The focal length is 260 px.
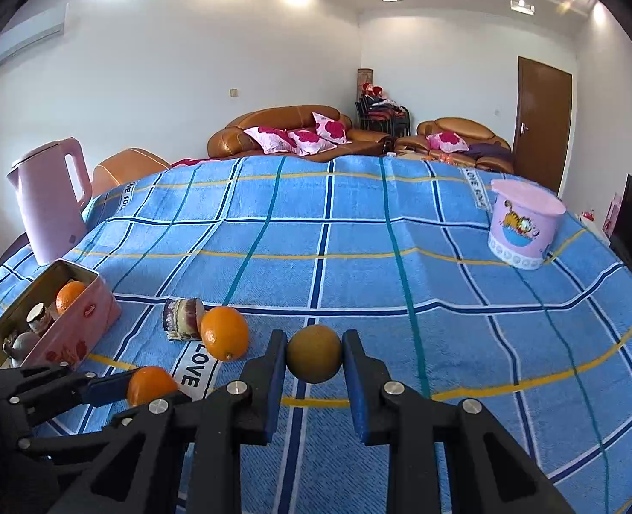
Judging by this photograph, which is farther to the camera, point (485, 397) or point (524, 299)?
point (524, 299)

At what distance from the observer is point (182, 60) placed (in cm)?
170.7

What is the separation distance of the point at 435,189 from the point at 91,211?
673 millimetres

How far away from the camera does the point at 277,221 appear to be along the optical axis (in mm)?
340

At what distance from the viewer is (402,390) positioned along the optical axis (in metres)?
0.07

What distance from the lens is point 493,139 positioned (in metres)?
2.65

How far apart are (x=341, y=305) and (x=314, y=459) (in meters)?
0.12

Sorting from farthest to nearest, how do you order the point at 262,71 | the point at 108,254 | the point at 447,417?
1. the point at 262,71
2. the point at 108,254
3. the point at 447,417

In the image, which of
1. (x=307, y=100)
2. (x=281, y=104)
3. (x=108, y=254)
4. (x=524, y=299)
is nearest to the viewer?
(x=524, y=299)

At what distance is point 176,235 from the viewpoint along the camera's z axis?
1.092 ft

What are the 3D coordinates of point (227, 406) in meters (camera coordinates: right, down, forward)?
(-0.026, 0.043, 0.063)

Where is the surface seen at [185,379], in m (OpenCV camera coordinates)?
(-0.092, 0.085, 0.154)

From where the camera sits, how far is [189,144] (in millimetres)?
2153

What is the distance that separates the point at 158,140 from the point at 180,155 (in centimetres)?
28.7

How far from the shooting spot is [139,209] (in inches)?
14.21

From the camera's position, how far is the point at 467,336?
171 millimetres

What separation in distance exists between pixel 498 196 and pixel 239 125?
2563 mm

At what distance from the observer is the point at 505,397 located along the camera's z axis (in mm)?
125

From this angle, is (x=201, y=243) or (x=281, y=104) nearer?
(x=201, y=243)

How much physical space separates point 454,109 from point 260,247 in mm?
4123

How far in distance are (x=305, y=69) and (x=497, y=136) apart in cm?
272.9

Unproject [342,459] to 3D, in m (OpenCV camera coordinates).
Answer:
(0.015, 0.109, 0.110)
